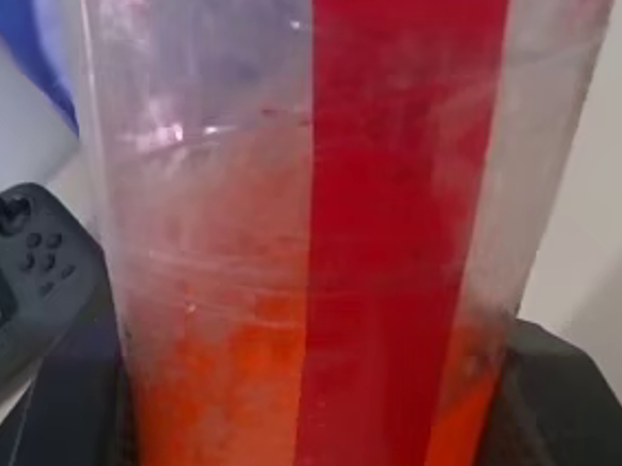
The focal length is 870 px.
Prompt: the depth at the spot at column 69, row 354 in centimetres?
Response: I'd say 7.6 centimeters.

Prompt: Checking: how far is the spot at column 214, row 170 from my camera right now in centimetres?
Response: I'd estimate 6.3 centimeters.

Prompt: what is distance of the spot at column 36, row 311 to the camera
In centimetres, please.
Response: 38.6 centimeters or so.

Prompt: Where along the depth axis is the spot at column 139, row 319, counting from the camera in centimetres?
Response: That's 7.0 centimeters.

